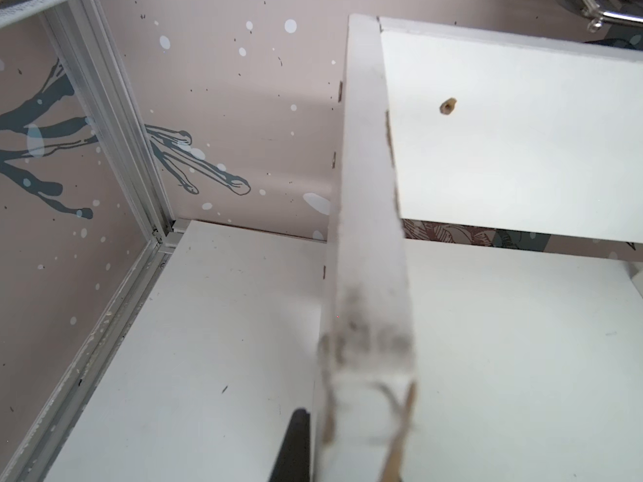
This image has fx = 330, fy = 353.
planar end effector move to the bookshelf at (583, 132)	Right 11.0 centimetres and up 6.2 centimetres.
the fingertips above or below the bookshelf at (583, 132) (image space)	Below.
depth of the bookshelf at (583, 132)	14.7 centimetres.
